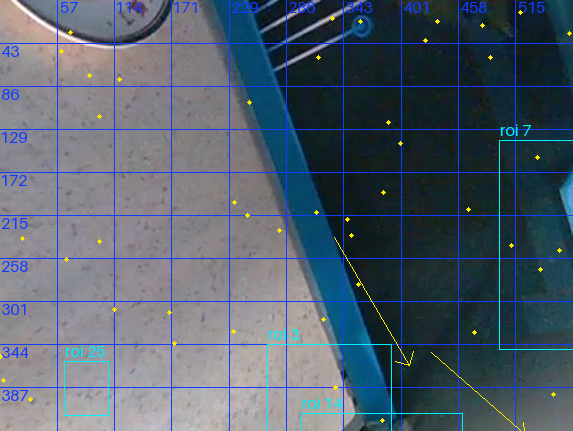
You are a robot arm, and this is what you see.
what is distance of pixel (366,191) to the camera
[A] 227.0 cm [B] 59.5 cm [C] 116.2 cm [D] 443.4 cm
B

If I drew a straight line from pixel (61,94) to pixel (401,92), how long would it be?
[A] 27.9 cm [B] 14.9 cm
A

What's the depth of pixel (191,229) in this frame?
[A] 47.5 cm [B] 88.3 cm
A

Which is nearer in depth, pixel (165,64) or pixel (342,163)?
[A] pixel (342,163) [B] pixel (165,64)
B

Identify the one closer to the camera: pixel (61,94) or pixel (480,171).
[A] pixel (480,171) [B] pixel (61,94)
B

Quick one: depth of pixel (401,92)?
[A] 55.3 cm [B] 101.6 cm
A

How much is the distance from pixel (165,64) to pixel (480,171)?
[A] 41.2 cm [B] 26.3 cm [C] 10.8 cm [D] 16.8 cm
B

